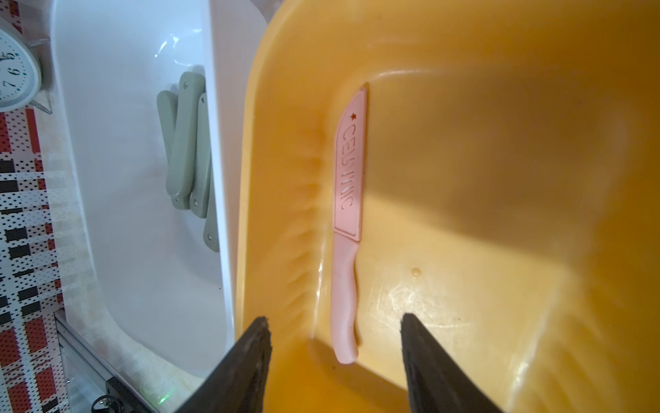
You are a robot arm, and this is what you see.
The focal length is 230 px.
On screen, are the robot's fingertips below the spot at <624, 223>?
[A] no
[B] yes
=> [B] yes
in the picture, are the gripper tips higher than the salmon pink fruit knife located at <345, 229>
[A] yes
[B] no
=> [B] no
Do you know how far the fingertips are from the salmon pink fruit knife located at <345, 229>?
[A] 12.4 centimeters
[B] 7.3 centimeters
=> [B] 7.3 centimeters
